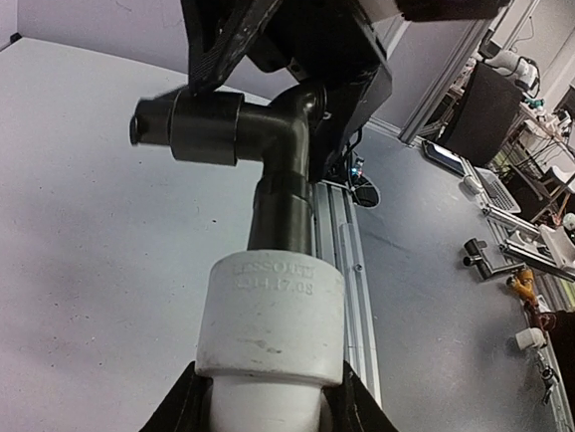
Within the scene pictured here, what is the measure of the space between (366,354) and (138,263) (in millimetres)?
295

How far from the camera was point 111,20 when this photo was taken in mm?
593

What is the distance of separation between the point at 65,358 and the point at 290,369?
309 mm

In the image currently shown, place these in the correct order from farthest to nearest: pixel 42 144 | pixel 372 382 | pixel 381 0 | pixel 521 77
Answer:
pixel 521 77 → pixel 42 144 → pixel 372 382 → pixel 381 0

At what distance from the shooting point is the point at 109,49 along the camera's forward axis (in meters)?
0.639

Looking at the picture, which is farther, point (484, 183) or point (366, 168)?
point (484, 183)

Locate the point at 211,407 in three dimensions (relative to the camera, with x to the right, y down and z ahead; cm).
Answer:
(-1.7, 4.5, 7.0)

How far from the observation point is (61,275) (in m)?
0.311

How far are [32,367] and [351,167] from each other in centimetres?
58.0

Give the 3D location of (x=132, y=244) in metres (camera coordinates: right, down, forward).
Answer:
(-0.184, 0.035, 0.375)

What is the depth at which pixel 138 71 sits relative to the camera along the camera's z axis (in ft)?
2.036

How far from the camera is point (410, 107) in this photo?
788 millimetres

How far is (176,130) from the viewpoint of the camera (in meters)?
0.114

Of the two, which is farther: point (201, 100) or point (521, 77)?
point (521, 77)

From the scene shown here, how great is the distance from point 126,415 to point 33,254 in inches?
8.11

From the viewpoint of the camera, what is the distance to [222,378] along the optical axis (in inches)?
2.73

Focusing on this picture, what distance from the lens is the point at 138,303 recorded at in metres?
0.333

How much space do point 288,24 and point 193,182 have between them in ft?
1.148

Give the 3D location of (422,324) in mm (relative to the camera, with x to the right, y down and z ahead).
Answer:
(200, 162, 458)

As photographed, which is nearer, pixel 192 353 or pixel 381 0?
pixel 381 0

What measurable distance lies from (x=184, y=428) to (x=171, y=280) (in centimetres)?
32.2

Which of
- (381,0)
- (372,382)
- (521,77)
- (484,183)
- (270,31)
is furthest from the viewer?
(521,77)

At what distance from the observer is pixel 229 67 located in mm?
113
